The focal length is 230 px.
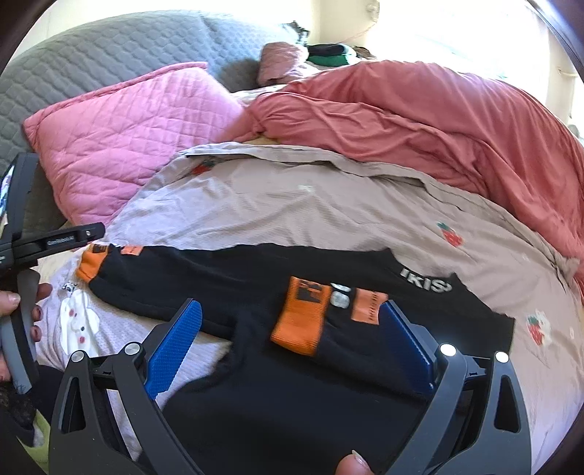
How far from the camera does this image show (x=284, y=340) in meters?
0.220

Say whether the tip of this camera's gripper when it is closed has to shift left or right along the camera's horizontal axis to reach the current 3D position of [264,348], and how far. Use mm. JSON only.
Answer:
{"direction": "left", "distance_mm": 28}

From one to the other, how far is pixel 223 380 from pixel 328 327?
130 mm

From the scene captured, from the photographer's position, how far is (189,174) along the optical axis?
48.3cm

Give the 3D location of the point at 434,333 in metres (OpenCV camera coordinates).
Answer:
(0.190, 0.121, 0.230)

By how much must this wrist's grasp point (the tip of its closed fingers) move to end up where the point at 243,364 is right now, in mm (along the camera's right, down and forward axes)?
(-49, 90, 74)

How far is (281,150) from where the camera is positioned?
500 mm

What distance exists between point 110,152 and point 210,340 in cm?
48.4

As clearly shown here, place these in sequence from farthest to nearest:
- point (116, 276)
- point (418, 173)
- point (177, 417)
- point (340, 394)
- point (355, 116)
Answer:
1. point (355, 116)
2. point (418, 173)
3. point (116, 276)
4. point (340, 394)
5. point (177, 417)

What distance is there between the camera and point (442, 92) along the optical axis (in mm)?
380

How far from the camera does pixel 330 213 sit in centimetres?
39.2

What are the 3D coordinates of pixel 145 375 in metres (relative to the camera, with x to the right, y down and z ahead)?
(-0.052, 0.049, 0.058)

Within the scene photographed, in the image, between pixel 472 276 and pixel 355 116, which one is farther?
pixel 355 116

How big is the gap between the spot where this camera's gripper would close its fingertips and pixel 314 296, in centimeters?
13.6

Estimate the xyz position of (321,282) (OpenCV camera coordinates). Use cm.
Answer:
(4.1, 5.5, 28.7)

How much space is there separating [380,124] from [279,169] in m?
0.289

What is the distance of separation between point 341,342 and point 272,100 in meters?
0.678

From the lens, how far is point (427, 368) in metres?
0.060

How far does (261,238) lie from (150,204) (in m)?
0.263

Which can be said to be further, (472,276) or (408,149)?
(408,149)

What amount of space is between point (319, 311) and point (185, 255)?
217 mm

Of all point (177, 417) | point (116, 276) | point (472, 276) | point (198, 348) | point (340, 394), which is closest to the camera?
point (177, 417)

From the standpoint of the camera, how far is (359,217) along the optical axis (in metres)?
0.389

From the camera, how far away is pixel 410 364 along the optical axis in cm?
7.3

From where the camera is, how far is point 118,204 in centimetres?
40.1

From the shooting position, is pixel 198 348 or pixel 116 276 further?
pixel 116 276

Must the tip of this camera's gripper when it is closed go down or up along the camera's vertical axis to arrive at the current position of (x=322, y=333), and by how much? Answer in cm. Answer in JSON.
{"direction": "down", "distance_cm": 6.5}
